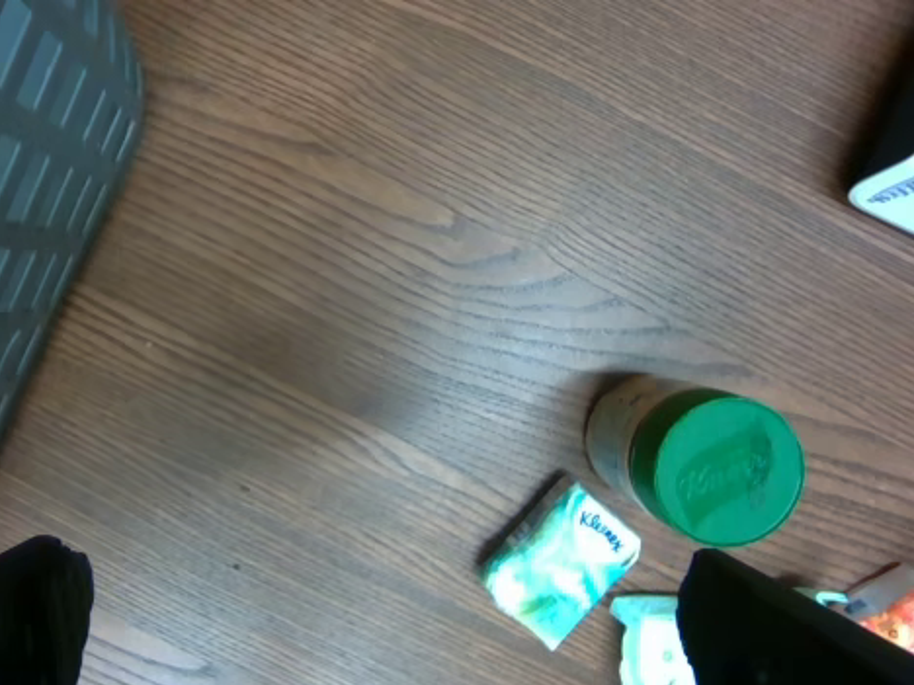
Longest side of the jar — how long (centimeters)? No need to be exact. 10
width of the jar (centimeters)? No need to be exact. 6
